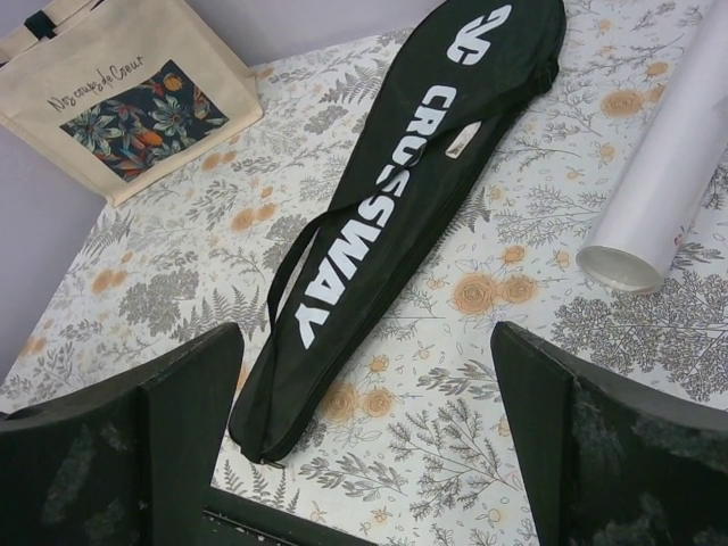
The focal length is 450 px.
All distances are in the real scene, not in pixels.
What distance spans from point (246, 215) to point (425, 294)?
0.318 meters

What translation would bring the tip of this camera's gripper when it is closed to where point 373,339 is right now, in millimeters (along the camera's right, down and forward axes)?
(7, 44, 313)

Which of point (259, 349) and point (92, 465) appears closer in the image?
point (92, 465)

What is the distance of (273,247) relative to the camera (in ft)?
1.935

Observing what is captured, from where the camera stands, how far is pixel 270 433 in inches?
16.60

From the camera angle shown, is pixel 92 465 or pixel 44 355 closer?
pixel 92 465

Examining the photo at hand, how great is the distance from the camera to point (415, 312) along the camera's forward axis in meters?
0.457

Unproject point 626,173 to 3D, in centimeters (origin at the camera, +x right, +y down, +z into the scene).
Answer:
(22.1, -9.0, 37.9)

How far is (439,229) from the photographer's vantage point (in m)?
0.473

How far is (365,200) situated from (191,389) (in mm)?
438

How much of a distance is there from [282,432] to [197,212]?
0.425 meters

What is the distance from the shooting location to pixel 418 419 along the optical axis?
40.4 cm

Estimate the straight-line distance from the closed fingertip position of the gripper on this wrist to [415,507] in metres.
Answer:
0.283

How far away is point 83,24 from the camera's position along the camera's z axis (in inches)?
22.53

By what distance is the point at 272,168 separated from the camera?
673mm

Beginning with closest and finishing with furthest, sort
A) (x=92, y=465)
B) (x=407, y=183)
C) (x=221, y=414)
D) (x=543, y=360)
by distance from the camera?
(x=92, y=465) → (x=543, y=360) → (x=221, y=414) → (x=407, y=183)

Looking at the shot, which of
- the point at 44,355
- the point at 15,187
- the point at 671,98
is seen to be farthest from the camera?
the point at 15,187

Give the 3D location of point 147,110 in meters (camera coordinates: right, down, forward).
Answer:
(-0.351, -0.265, 0.701)

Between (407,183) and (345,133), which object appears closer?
(407,183)

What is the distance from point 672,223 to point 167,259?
2.085 ft

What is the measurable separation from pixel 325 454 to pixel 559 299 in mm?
261

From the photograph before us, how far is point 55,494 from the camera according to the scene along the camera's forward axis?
0.063 metres

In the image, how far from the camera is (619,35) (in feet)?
1.703

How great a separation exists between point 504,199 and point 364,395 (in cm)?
25.2

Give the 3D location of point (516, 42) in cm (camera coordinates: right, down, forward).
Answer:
(18.2, -28.8, 54.1)

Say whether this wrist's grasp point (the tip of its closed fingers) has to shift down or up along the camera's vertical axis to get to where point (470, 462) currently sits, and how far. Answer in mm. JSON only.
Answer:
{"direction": "down", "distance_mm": 134}

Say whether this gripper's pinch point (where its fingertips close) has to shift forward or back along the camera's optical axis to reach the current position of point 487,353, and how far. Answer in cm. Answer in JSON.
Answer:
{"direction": "forward", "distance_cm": 25.7}
